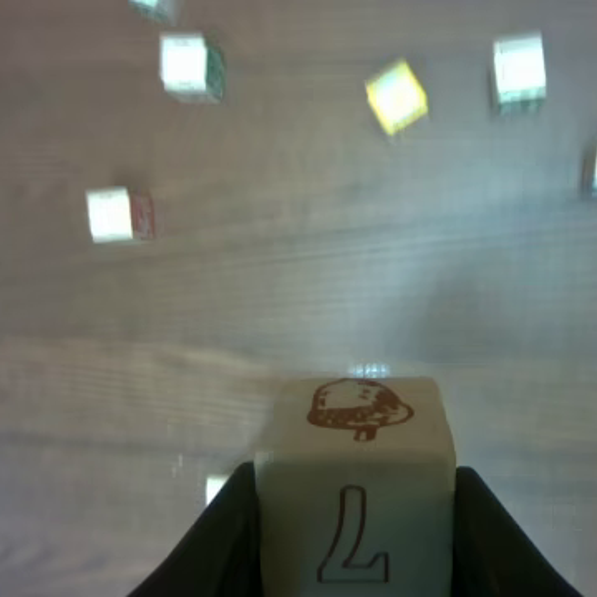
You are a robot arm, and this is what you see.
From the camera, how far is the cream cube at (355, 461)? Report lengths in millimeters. 81 millimeters from the camera.
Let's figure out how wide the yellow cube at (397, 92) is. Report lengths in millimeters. About 31 millimeters.
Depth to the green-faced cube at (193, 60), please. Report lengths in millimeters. It's about 359 millimeters away.
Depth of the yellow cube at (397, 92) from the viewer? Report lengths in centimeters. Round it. The yellow cube at (397, 92) sits about 34 centimeters away.
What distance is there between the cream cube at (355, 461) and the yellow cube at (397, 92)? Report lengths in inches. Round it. Roughly 12 inches in a straight line.
